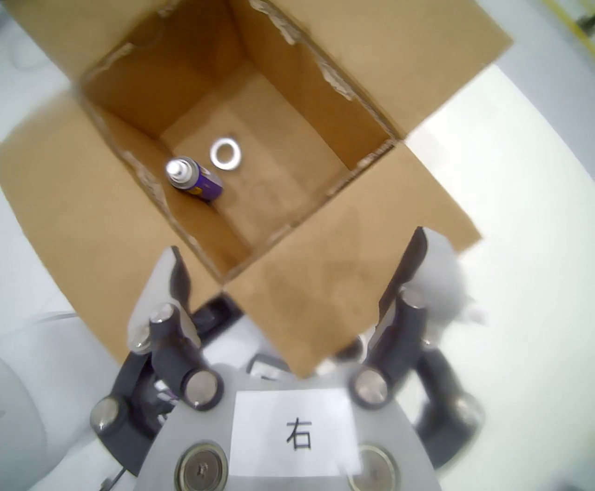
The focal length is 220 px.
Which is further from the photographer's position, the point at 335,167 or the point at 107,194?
the point at 335,167

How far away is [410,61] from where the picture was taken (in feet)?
0.612

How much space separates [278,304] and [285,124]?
305 mm

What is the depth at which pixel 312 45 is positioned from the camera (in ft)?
0.712

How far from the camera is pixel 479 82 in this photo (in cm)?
34.8

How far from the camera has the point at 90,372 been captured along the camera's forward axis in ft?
1.103

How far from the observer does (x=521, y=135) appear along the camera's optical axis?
0.341 m

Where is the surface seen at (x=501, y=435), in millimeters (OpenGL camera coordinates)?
(362, -337, -338)

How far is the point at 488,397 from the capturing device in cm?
34.2

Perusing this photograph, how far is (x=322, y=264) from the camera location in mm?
211

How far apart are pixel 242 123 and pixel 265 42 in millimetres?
128

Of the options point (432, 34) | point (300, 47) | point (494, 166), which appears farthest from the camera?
point (494, 166)

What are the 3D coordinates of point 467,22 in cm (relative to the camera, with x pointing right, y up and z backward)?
(14.7, 18.1, -16.5)

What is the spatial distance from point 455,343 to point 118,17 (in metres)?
0.643

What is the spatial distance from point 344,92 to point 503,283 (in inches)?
15.12

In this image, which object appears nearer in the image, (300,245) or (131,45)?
(300,245)

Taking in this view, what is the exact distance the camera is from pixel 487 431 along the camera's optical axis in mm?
341

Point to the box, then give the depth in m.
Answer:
(298, 84), 0.301 m
